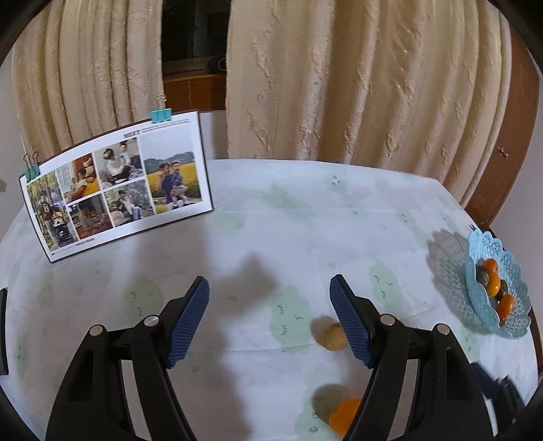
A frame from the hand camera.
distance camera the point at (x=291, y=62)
It's roughly 39.0 cm from the lens.

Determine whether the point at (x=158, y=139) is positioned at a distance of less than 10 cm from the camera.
No.

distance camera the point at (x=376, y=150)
That's 58.2 cm.

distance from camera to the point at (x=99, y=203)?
Roughly 20.4 cm.

